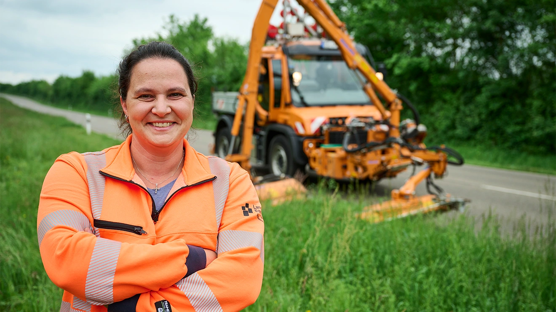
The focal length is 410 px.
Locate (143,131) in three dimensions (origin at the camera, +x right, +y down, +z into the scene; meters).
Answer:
(-0.54, -0.10, 1.64)

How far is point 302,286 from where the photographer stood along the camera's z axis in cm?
305

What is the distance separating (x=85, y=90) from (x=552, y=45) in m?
60.5

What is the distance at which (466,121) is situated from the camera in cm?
1461

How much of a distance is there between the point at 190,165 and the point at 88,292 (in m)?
0.59

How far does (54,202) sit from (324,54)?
715 cm

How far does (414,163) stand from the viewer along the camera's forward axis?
20.5 ft

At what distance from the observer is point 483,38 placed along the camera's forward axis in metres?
13.8

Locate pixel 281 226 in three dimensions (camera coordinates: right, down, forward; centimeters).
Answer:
(4, 72, 423)

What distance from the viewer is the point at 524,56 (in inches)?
490

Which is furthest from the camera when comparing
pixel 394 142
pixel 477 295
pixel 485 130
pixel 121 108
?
pixel 485 130

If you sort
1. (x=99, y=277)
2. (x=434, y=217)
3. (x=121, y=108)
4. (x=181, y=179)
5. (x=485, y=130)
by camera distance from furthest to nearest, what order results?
(x=485, y=130), (x=434, y=217), (x=121, y=108), (x=181, y=179), (x=99, y=277)

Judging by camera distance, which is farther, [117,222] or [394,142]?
[394,142]

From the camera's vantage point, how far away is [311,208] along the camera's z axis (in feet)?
16.4

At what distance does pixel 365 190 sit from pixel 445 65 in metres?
10.1

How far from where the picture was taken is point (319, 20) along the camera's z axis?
7.20 meters

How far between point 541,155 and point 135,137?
44.1ft

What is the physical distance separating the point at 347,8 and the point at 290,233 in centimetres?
1781

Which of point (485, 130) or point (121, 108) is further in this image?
point (485, 130)

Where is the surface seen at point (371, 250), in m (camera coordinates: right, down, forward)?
(0.86, 0.86, 3.79)

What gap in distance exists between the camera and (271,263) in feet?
11.0

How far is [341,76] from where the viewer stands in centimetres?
827

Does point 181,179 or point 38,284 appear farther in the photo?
point 38,284
